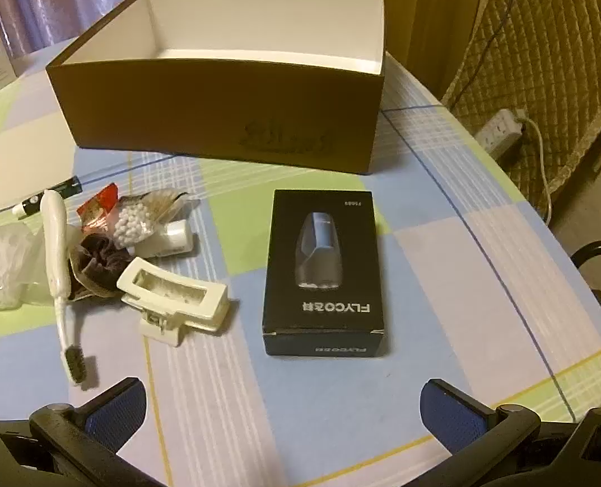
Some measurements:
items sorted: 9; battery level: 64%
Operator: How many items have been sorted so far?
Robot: So far, 9 items have been sorted.
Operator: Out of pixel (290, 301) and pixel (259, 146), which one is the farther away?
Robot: pixel (259, 146)
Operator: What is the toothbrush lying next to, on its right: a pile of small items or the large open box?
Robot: A pile of small items
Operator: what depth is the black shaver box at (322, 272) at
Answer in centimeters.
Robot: 28.2
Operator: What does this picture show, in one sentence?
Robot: A gripper is held over a table with a colourful checked cloth, on which sit a black FLYCO box, a large open box, a white toothbrush and a cluster of small items.
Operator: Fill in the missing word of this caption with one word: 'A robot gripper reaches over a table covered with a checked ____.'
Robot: Tablecloth
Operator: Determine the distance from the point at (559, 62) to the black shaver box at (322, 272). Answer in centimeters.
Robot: 89.3
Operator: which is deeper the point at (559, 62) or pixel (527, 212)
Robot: point at (559, 62)
